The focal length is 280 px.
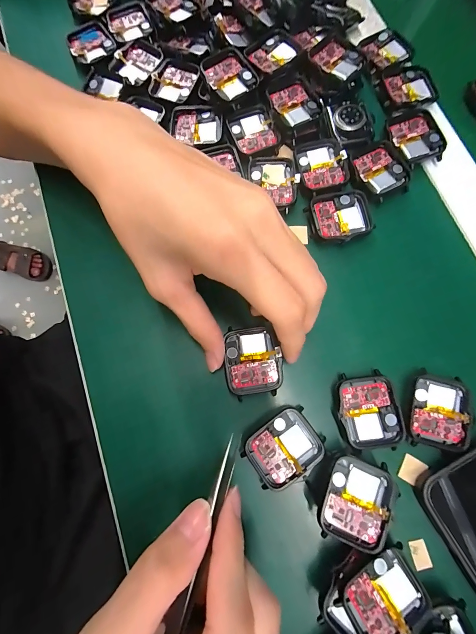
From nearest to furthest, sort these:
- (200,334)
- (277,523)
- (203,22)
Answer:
1. (200,334)
2. (277,523)
3. (203,22)

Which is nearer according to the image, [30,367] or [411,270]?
[411,270]

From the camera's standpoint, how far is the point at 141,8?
9.86 inches

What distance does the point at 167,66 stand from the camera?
236mm

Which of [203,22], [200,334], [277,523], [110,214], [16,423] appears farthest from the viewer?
[16,423]

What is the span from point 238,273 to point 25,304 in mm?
1149

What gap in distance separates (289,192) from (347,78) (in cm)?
10.6

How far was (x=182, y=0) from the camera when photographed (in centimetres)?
24.3

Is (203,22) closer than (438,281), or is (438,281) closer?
(438,281)

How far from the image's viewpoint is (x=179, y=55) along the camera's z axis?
0.234 m

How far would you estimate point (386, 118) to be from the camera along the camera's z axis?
0.224 m

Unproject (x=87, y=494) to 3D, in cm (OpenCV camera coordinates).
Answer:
(-18.1, 21.4, 33.2)

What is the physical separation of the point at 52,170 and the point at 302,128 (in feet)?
0.667

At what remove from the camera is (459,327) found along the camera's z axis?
0.199 metres

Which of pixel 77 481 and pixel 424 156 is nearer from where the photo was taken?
pixel 424 156

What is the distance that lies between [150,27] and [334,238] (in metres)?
0.257

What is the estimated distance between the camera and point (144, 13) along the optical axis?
0.252m

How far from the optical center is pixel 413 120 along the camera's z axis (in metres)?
0.220

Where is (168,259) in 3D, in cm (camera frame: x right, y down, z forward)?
(-3.6, -3.0, 14.2)

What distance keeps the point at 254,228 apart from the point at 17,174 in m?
1.370

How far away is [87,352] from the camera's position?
0.672 ft

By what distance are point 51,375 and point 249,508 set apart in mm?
286

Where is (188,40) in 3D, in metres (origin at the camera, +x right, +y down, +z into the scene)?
(-0.044, -0.245, 0.245)
